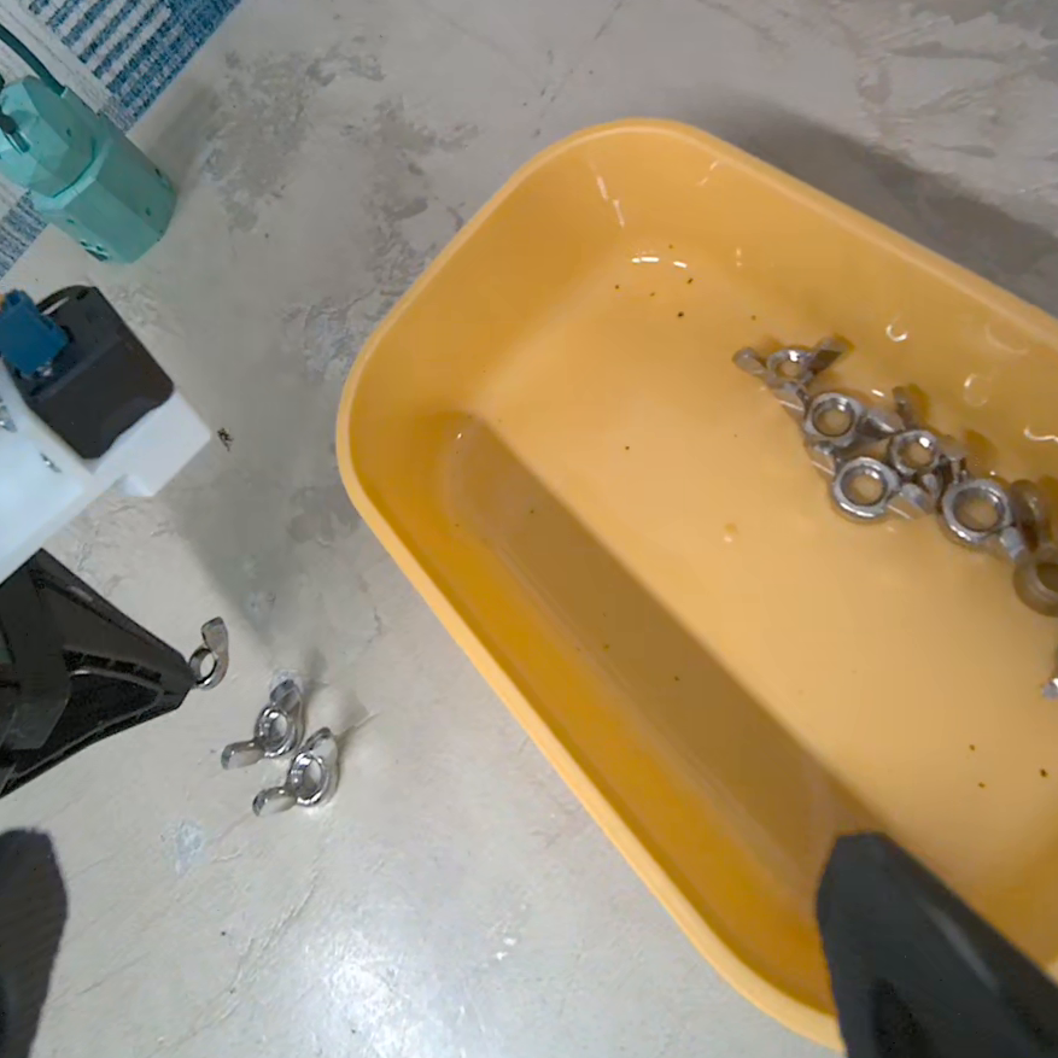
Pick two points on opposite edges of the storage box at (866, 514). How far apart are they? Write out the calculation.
True size ~ 16.8 cm
Edges: (586, 807), (1054, 320)
Apparent size = sqrt((1054 - 586)**2 + (807 - 320)**2) = 675 px
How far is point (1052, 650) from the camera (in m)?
0.235
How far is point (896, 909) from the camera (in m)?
0.083
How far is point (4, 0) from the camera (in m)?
0.524
